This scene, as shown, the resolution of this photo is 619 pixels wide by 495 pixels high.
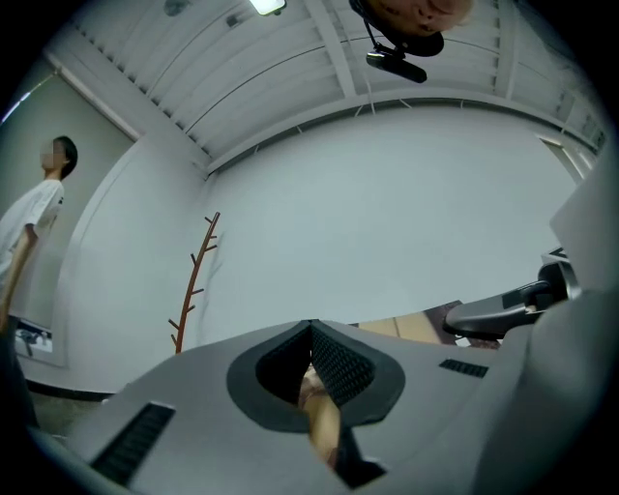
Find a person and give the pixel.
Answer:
[29,233]

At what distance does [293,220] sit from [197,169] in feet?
6.004

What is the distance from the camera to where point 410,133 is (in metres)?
0.812

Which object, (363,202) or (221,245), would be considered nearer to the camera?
(363,202)

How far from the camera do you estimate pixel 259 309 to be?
0.708 metres

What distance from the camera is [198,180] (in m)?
1.602

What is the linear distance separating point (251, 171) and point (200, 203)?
0.819 metres

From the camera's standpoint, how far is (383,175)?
751mm

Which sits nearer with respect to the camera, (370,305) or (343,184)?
(370,305)

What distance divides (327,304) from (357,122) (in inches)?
61.21

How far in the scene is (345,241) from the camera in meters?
0.681

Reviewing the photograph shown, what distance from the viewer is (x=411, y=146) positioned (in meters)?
0.766

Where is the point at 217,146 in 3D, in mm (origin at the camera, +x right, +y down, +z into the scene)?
(-1250, -1392, 1556)

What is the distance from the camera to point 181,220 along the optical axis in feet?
4.549

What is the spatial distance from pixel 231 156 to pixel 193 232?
104.7 cm

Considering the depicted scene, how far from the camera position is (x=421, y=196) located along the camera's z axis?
2.027ft

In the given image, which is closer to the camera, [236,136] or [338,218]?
[338,218]

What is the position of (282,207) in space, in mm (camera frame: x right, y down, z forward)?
(-173, -273, 946)
